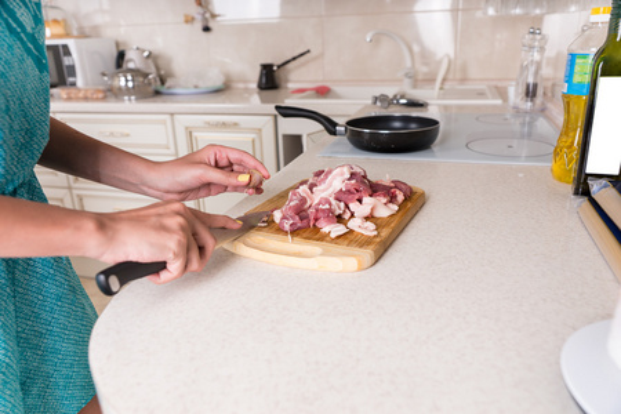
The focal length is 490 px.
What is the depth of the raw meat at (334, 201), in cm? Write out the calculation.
Edges: (283, 205), (410, 196)
True size ≈ 19.1 cm
Size in pixels = sqrt((410 - 283)^2 + (205 - 196)^2) = 127 px
Distance from the camera = focal length * true size / size in pixels = 490 * 19.1 / 127 = 73.7 cm
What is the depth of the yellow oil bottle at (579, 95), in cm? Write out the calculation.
Edges: (596, 6), (556, 181)
True size ≈ 32.7 cm
Size in pixels = sqrt((596 - 556)^2 + (181 - 6)^2) = 180 px
Distance from the camera = focal length * true size / size in pixels = 490 * 32.7 / 180 = 89.0 cm
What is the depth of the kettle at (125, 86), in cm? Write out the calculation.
Edges: (109, 88), (156, 78)
True size ≈ 22.2 cm
Size in pixels = sqrt((156 - 109)^2 + (88 - 78)^2) = 48 px
Distance from the camera = focal length * true size / size in pixels = 490 * 22.2 / 48 = 226.6 cm
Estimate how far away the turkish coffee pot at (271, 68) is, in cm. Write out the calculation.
Edges: (257, 88), (310, 50)
True size ≈ 31.8 cm
Size in pixels = sqrt((310 - 257)^2 + (88 - 50)^2) = 65 px
Distance from the camera = focal length * true size / size in pixels = 490 * 31.8 / 65 = 239.7 cm
